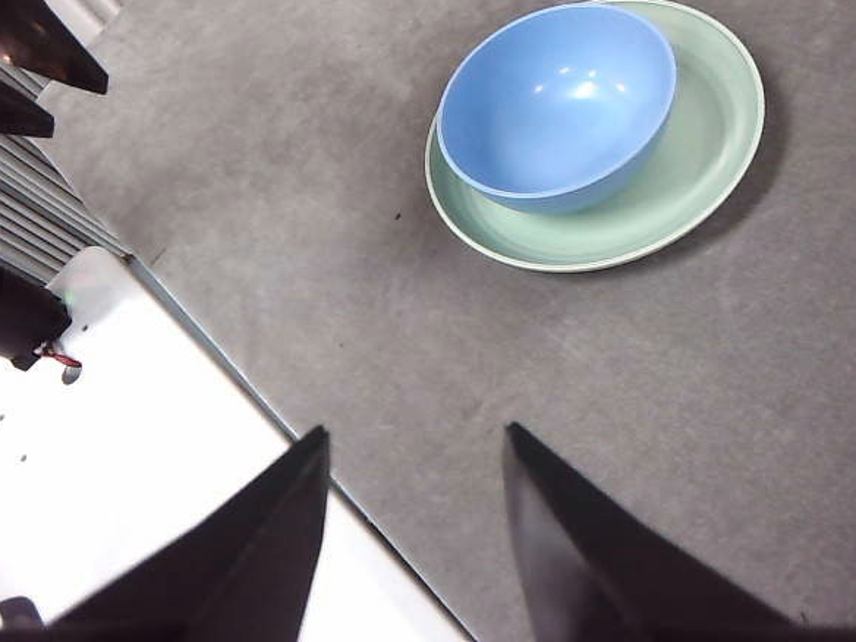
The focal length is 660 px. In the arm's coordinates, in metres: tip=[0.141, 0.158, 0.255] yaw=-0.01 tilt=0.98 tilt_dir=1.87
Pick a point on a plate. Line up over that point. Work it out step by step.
Plate: pixel (702, 157)
Where the gripper would land: (621, 594)
Gap right in the image ≈ 0.083 m
Gap up in the image ≈ 0.224 m
Image right, in the arm's axes = (cos(yaw), sin(yaw)) = (cos(-0.01), sin(-0.01)) = (1.000, -0.010)
Image up, in the arm's axes = (-sin(yaw), cos(yaw)) = (0.010, 1.000)
Move = gap right · image right + gap up · image up = 0.083 · (1.000, -0.010) + 0.224 · (0.010, 1.000) = (0.085, 0.223) m
Goal = tip + move = (0.141, 0.158) + (0.085, 0.223) = (0.226, 0.381) m
Distance to move = √(0.085² + 0.223²) = 0.239 m
Lined up before the move (within 0.02 m)? 0.239 ≥ 0.02, so no
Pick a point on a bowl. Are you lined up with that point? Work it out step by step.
Bowl: pixel (553, 113)
Where the gripper would land: (621, 594)
Gap right in the image ≈ 0.005 m (measured in the arm's xy plane; from this camera angle, the point appears left of the landing spot)
Gap up in the image ≈ 0.280 m
Image right, in the arm's axes = (cos(yaw), sin(yaw)) = (cos(-0.01), sin(-0.01)) = (1.000, -0.010)
Image up, in the arm's axes = (-sin(yaw), cos(yaw)) = (0.010, 1.000)
Move = gap right · image right + gap up · image up = 0.005 · (1.000, -0.010) + 0.280 · (0.010, 1.000) = (0.008, 0.280) m
Goal = tip + move = (0.141, 0.158) + (0.008, 0.280) = (0.149, 0.438) m
Distance to move = √(0.008² + 0.280²) = 0.280 m
Lined up (within 0.02 m)? 0.280 ≥ 0.02, so no
